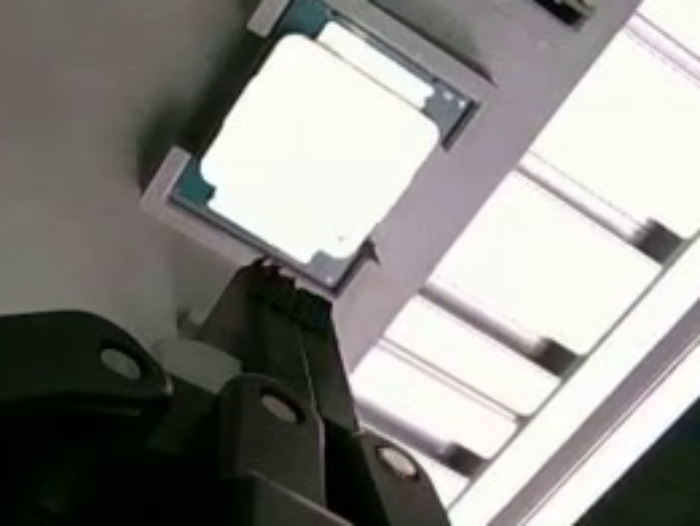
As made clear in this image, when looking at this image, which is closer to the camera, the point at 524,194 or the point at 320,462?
the point at 320,462

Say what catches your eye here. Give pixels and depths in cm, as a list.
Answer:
- chip (315, 151): 24.4 cm

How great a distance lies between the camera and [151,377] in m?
0.117

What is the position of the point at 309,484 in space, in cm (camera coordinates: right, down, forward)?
(-0.4, 2.4, 11.2)

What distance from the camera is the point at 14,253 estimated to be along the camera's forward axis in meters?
0.257

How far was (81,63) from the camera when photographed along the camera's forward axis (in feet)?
0.789

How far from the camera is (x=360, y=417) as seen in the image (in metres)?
0.299

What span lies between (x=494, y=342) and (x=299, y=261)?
0.067 m

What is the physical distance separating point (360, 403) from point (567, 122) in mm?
90

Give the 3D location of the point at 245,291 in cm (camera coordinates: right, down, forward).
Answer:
(-1.6, 0.4, 16.3)

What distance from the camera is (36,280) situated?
261mm

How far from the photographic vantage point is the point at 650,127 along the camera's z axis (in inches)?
10.83

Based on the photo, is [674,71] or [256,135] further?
[674,71]

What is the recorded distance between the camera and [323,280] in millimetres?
260

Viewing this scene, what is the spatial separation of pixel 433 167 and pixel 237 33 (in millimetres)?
57

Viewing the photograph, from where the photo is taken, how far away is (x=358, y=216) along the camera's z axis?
25.3 cm

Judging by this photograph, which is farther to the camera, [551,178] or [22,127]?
[551,178]
